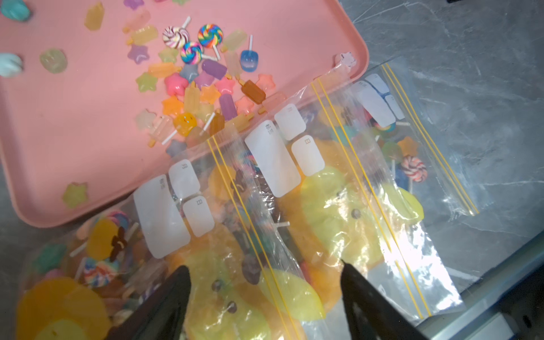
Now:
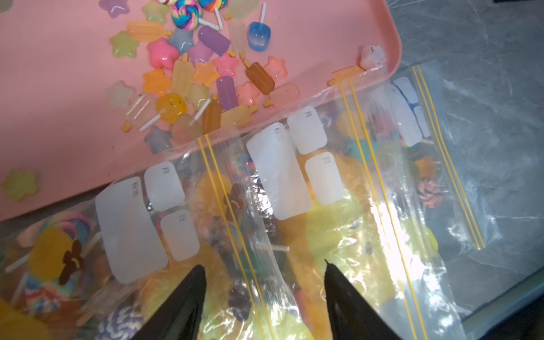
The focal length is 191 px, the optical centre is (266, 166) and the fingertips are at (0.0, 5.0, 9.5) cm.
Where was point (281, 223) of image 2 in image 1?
[279, 200]
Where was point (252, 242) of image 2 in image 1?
[257, 219]
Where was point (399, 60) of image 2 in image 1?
[367, 61]
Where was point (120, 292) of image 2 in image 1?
[154, 267]
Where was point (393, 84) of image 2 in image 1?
[365, 80]
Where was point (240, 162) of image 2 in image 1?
[242, 157]
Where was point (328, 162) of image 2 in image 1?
[309, 143]
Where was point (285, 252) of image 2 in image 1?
[286, 227]
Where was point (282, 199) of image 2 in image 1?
[277, 180]
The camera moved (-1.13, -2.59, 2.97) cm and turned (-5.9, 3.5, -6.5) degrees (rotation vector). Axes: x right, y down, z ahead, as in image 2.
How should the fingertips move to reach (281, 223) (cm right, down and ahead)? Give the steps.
In image 1: (279, 200)
Lens distortion: small
With the camera's turn undone = (279, 200) rotated by (5.9, -3.5, 6.5) degrees = (264, 181)
Parallax in y = 181 - 223 = -42 px
Pixels from centre = 181 - 166 = 15 px
Depth = (focal length · move down - pixels from centre · move ahead) / parallax = (191 · (-2.59) - 15 · 2.97) / (-42) = (-494.69 - 44.55) / (-42) = -539.24 / (-42) = 12.8 cm
Right of the camera ≈ 1.0 cm
Down from the camera ≈ 3.6 cm
From the fingertips = (right, down, depth) - fingertips = (1.0, 3.6, 12.8) - (0.0, 5.0, 9.5) = (1.0, -1.4, 3.3) cm
If I closed now, would that point be between the fingertips? no
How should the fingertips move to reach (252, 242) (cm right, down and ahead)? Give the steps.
In image 1: (257, 219)
Lens distortion: small
With the camera's turn undone = (257, 219) rotated by (5.9, -3.5, 6.5) degrees = (241, 197)
Parallax in y = 197 - 242 = -45 px
Pixels from centre = 197 - 166 = 31 px
Depth = (focal length · move down - pixels from centre · move ahead) / parallax = (191 · (-2.59) - 31 · 2.97) / (-45) = (-494.69 - 92.07) / (-45) = -586.76 / (-45) = 13.0 cm
Right of the camera ≈ -0.9 cm
Down from the camera ≈ 4.8 cm
From the fingertips = (right, down, depth) - fingertips = (-0.9, 4.8, 13.0) - (0.0, 5.0, 9.5) = (-0.9, -0.2, 3.5) cm
If I closed now, would that point be between the fingertips? no
